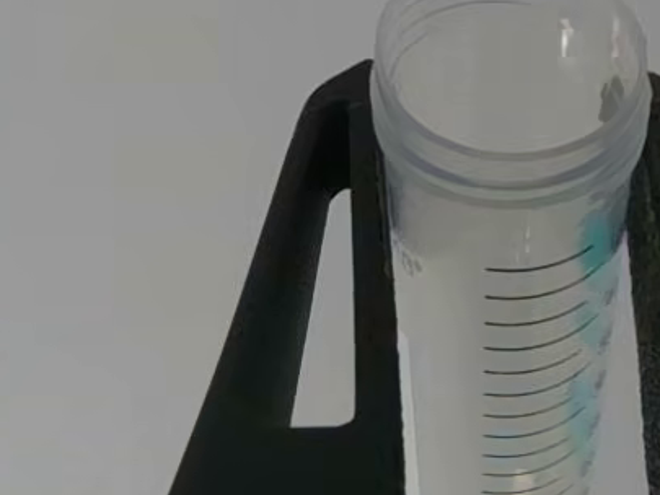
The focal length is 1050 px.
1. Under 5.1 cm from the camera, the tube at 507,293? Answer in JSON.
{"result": false}
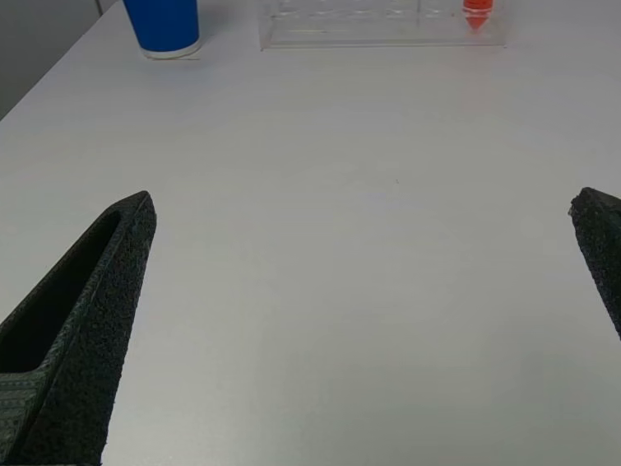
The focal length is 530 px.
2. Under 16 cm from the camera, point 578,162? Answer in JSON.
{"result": false}
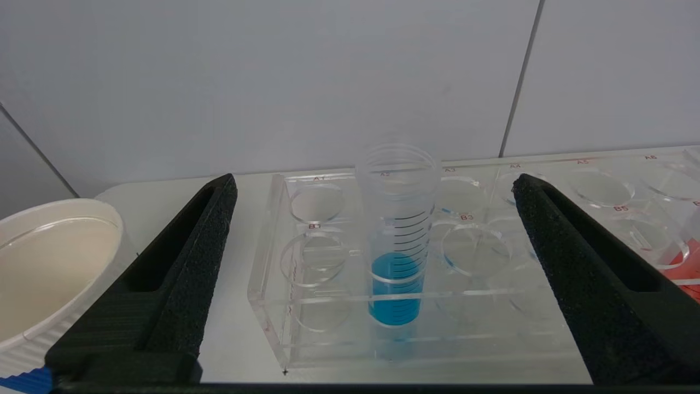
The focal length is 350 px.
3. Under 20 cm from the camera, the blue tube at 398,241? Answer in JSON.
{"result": true}
